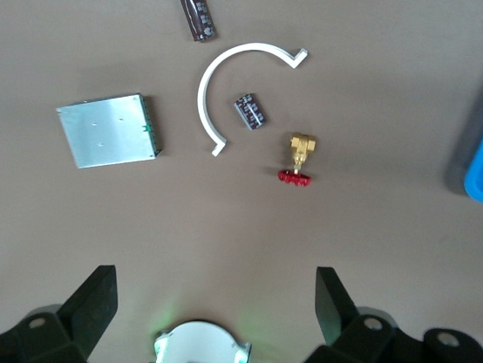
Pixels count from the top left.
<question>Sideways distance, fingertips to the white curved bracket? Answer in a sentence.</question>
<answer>The lateral move that lines the hand up with the white curved bracket is 85 mm right.</answer>
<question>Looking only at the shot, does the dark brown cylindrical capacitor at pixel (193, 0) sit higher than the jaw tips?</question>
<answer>Yes.</answer>
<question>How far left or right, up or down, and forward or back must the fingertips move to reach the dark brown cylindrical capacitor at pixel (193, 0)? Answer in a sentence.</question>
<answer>The fingertips will meet the dark brown cylindrical capacitor at pixel (193, 0) after a gripper-frame move of 47 mm left, 240 mm up and 293 mm forward.</answer>
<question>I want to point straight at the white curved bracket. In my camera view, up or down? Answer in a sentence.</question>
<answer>To line up on the white curved bracket, the camera view shows the gripper should go up.</answer>
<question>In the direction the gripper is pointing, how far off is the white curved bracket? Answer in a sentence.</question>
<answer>Along where the gripper points, the separation between its tips and the white curved bracket is 306 mm.</answer>
